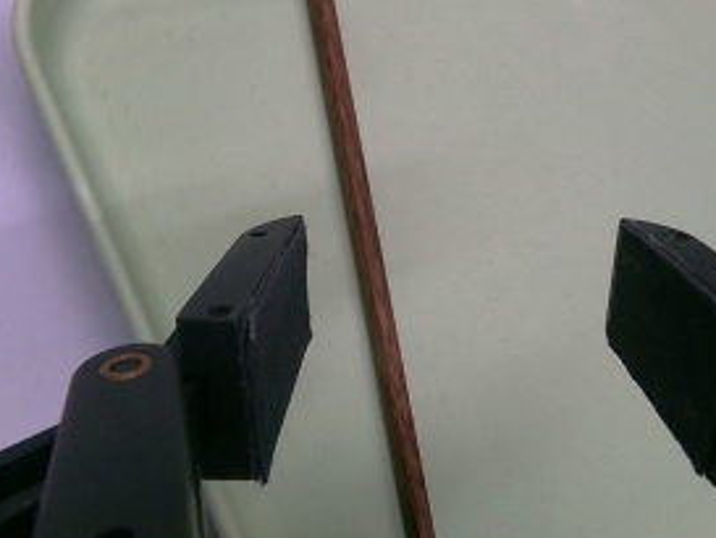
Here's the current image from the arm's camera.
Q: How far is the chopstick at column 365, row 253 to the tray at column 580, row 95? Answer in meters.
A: roughly 0.109 m
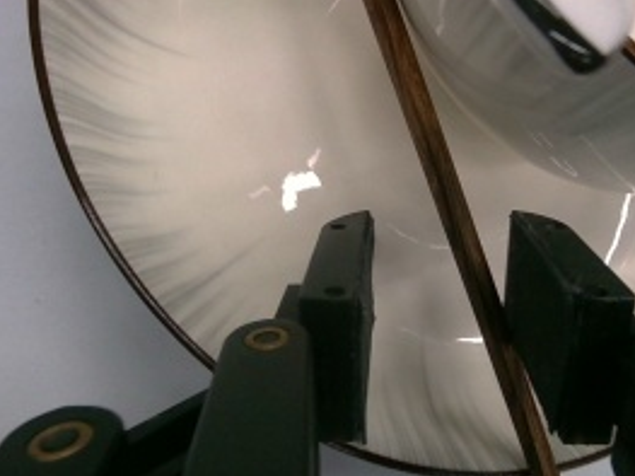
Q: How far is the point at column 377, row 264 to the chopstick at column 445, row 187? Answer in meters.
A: roughly 0.043 m
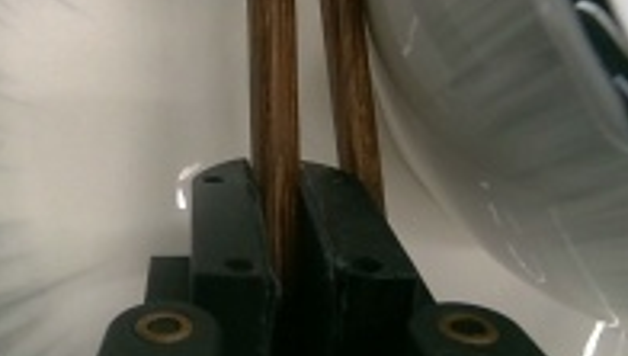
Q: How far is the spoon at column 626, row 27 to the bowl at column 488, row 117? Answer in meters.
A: roughly 0.042 m
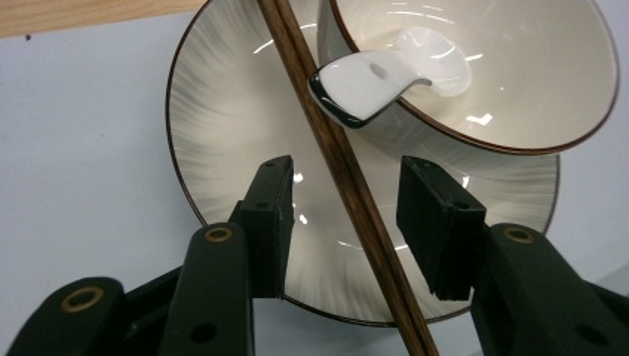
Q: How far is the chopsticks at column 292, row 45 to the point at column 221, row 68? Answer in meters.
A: roughly 0.041 m
